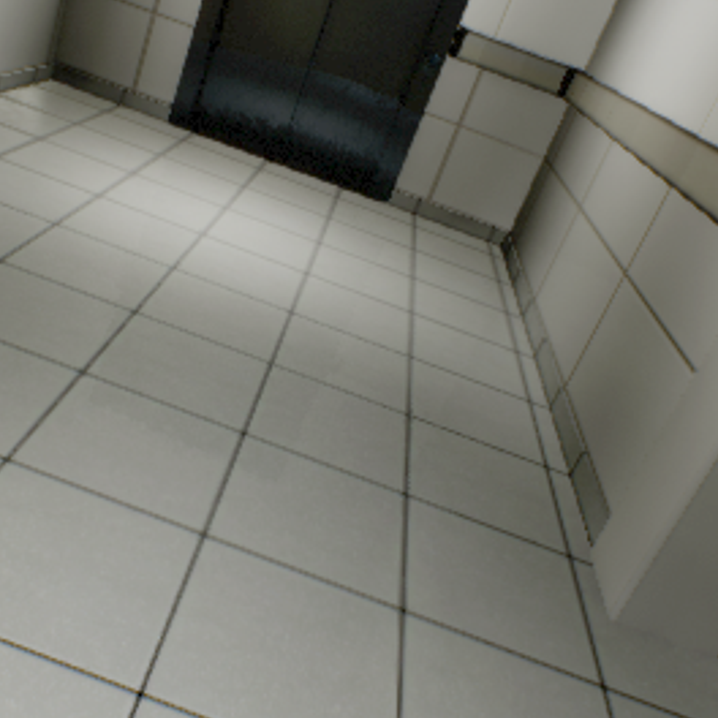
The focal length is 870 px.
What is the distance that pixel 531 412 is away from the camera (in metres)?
3.44

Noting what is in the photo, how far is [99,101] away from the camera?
5274mm

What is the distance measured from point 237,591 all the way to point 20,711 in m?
0.56

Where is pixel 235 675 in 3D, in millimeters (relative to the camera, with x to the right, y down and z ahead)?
(-250, 617, 1731)

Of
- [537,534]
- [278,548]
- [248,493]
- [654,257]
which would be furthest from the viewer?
[654,257]

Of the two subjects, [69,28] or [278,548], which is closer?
[278,548]

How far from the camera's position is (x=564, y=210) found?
4.45m

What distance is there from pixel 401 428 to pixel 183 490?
941 mm

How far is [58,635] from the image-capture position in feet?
5.39

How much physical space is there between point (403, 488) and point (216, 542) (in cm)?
71

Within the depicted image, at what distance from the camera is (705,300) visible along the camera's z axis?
258 cm

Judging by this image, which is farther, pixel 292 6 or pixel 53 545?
pixel 292 6

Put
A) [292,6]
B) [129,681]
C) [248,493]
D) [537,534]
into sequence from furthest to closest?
1. [292,6]
2. [537,534]
3. [248,493]
4. [129,681]

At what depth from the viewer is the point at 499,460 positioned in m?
2.97

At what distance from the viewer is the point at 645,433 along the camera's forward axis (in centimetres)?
265

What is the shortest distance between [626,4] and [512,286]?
5.35 feet

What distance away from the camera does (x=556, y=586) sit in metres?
2.45

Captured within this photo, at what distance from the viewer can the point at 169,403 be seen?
2.51 metres

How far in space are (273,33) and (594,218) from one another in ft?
8.22

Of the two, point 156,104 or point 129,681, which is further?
point 156,104

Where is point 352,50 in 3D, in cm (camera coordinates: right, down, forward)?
(-6, -192, 530)

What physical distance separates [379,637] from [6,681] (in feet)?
2.68

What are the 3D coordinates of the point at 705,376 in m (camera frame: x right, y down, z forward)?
(0.89, 0.04, 2.36)
